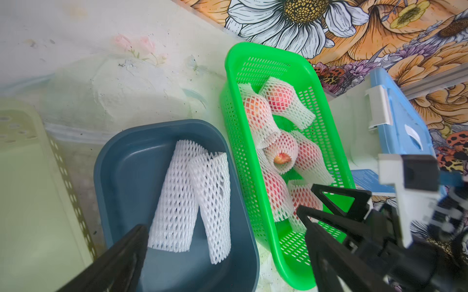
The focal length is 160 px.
Input: Determine if the end effector, advanced 7.3 cm along its pointing direction, would still be short of the smooth blue tub near 134,158. Write 1 for yes and 0 for no.
Output: 1
Input: Along the gripper's forward direction, how far do the fingertips have left to the green basket near 254,62 (cm)? Number only.
Output: 28.7
Input: Operator question: is the smooth blue tub near 134,158 on the right of the gripper? Write 1 for yes and 0 for no.
Output: 0
Input: Q: in the tool frame, how should the end effector translate to align with the green basket near 254,62 (cm)? Number only. Positive means right and up.
Output: [4.9, 7.3]
